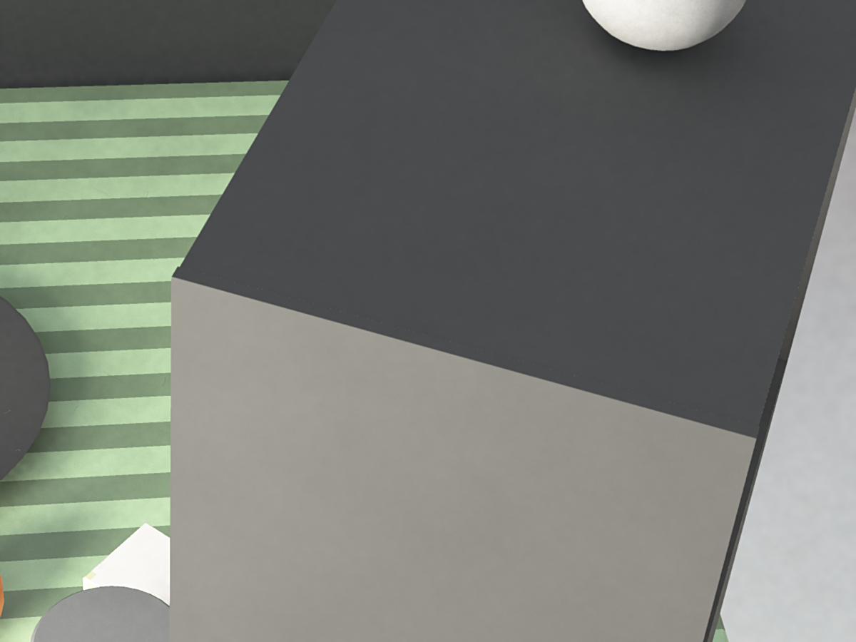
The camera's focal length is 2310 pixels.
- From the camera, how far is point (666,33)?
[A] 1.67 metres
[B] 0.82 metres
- B
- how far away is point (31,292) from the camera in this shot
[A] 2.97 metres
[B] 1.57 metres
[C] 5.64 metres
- B
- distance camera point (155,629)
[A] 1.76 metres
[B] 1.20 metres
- B
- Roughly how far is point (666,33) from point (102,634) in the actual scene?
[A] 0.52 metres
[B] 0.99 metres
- A
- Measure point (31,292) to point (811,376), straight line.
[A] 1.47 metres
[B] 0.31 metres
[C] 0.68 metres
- A
